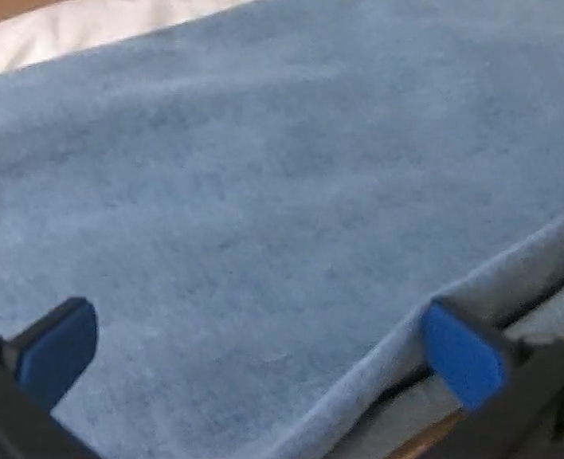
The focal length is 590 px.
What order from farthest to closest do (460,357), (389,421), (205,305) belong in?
(205,305) → (389,421) → (460,357)

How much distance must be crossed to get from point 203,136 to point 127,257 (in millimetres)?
56

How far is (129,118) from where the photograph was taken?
224mm

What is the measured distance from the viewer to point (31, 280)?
0.20 meters

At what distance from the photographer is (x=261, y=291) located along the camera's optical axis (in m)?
0.19

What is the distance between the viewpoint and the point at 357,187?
214 mm

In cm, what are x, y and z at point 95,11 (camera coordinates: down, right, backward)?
(-11.5, -10.0, -29.0)

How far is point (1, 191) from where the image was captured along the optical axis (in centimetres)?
21.4

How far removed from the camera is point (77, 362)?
0.13 m

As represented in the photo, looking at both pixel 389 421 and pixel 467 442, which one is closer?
pixel 467 442

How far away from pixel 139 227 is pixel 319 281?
6.5cm

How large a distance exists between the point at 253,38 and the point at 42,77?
0.313ft

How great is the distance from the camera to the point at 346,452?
0.16 meters

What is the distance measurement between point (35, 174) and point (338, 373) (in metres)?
0.14

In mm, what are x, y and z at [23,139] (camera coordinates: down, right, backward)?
(-34, -103, -218)

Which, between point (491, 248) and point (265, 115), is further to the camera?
point (265, 115)

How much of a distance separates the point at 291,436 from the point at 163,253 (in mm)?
78

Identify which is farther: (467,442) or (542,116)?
(542,116)

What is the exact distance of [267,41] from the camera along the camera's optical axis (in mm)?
255

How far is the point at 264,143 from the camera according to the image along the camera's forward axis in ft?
0.73

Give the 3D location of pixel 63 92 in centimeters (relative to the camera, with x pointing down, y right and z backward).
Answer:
(-5.5, -9.0, -22.7)

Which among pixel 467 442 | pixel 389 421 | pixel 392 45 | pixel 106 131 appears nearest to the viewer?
pixel 467 442

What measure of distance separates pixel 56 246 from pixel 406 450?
13.6 centimetres
